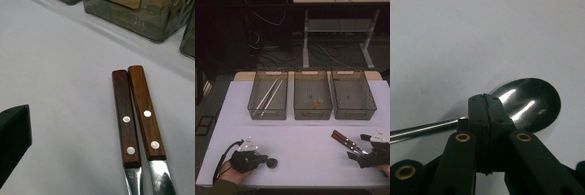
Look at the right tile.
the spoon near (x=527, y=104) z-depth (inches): 4.3
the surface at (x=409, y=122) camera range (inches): 4.2
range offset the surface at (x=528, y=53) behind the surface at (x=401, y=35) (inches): 0.9
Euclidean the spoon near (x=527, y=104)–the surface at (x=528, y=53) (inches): 2.5
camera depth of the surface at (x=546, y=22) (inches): 7.0
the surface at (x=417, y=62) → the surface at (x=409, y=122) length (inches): 1.8
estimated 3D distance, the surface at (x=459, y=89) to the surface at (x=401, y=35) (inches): 2.6
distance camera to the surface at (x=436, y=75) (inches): 5.0
